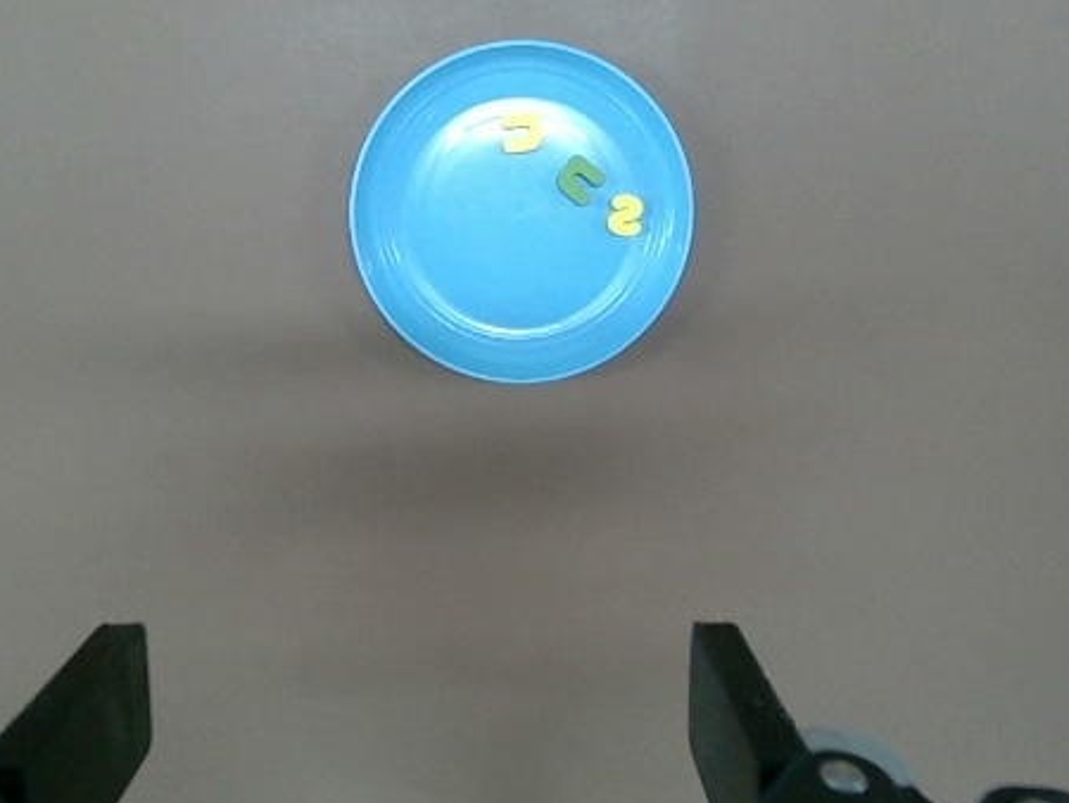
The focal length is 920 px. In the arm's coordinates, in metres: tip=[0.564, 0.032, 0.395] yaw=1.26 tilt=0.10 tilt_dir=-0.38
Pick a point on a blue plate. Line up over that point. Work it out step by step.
Blue plate: at (523, 200)
Going straight down, the gripper lands at: (466, 274)
Offset right in the picture ≈ 0.035 m
Offset up in the picture ≈ 0.043 m
Picture right, in the arm's axes = (cos(yaw), sin(yaw)) = (cos(1.26), sin(1.26)) = (0.306, 0.952)
Picture up, in the arm's axes = (-sin(yaw), cos(yaw)) = (-0.952, 0.306)
Move = offset right × picture right + offset up × picture up = 0.035 × (0.306, 0.952) + 0.043 × (-0.952, 0.306) = (-0.030, 0.046) m
New position = tip + move = (0.564, 0.032) + (-0.030, 0.046) = (0.534, 0.078) m
Distance to move = √((-0.030)² + 0.046²) = 0.055 m
Lined up already (within 0.02 m)? 0.055 ≥ 0.02, so no
